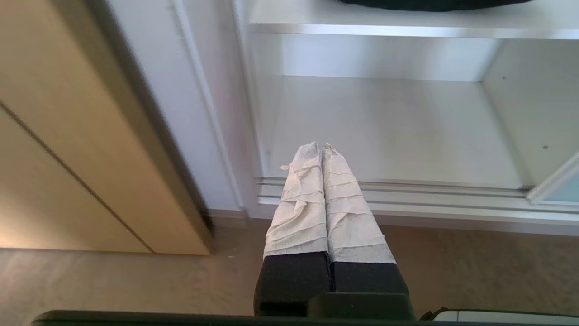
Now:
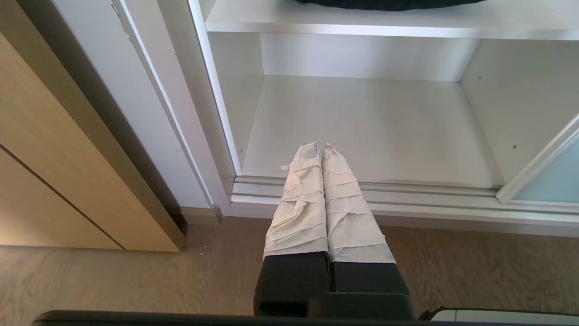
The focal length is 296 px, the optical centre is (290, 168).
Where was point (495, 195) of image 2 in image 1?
[524, 196]
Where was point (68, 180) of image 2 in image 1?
[110, 184]
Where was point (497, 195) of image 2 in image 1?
[527, 196]
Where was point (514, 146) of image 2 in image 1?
[544, 147]
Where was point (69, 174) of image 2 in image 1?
[113, 178]
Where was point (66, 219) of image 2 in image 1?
[100, 223]
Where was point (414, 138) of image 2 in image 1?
[439, 139]
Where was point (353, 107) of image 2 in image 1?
[376, 107]
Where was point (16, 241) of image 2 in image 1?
[47, 245]
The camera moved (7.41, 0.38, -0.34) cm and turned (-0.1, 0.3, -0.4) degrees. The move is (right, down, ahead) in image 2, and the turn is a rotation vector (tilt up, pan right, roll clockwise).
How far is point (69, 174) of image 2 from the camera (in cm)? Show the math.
In image 1: (113, 178)
Lens distortion: small
With the camera's turn undone = (113, 178) rotated by (0.1, -0.3, 0.4) degrees = (111, 176)
Shift in x = 111 − 69 = 42 px
Pixels from centre = 111 − 290 = -179 px
Depth = (focal length × move right − pixels from centre × move ahead) / shift = (296 × 7.41 − (-179) × (-0.34)) / 42 = (2193.36 − 60.86) / 42 = 2132.5 / 42 = 50.8 cm
